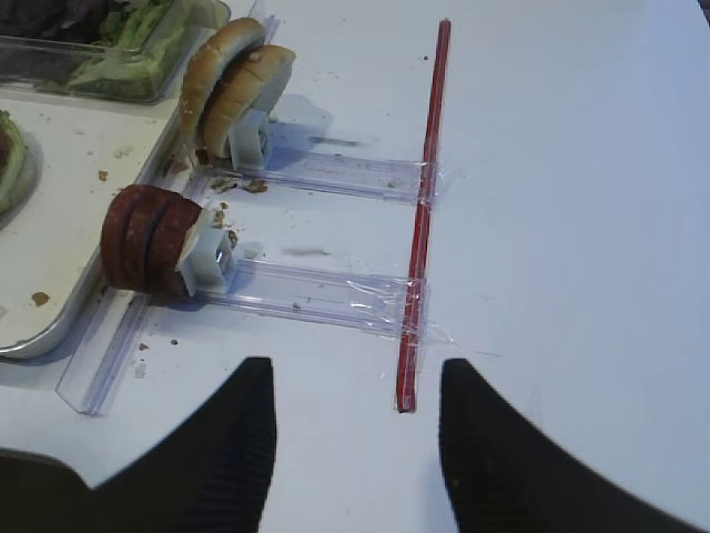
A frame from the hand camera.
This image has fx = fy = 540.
<question>Find the depth of the surface at 426,80.</question>
<answer>About 48.1 centimeters</answer>
<question>I need to know if the surface at 392,453 is closer than 15 centimeters to the camera.</question>
<answer>Yes</answer>
<question>Checking: how far is the surface at 132,285 from my camera right now?</question>
<answer>About 30.3 centimeters</answer>
<question>From this vantage point, how far off is the surface at 668,90?</question>
<answer>About 48.0 centimeters</answer>
